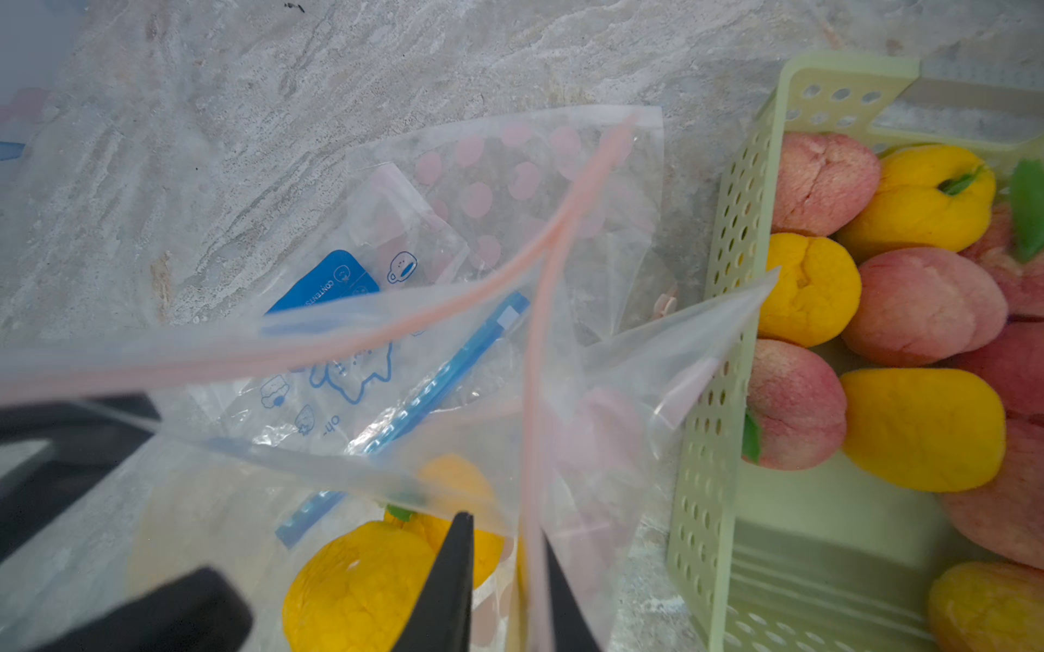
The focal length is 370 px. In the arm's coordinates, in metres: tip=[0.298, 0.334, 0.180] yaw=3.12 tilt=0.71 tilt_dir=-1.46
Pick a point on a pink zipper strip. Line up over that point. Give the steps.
Pink zipper strip: pixel (531, 395)
Spot straight below the gripper: (527, 465)
Gap right in the picture ≈ 0.003 m
Gap up in the picture ≈ 0.044 m
Picture right, in the arm's axes = (cos(yaw), sin(yaw)) = (cos(3.12), sin(3.12)) = (-1.000, 0.022)
Picture up, in the arm's axes = (-sin(yaw), cos(yaw)) = (-0.022, -1.000)
Move = gap right × picture right + gap up × picture up = 0.003 × (-1.000, 0.022) + 0.044 × (-0.022, -1.000) = (-0.004, -0.044) m
New position = tip + move = (0.298, 0.334) + (-0.004, -0.044) = (0.294, 0.290) m
Distance to move = √((-0.004)² + (-0.044)²) = 0.044 m
Lined up to begin with (within 0.02 m)? 0.044 ≥ 0.02, so no
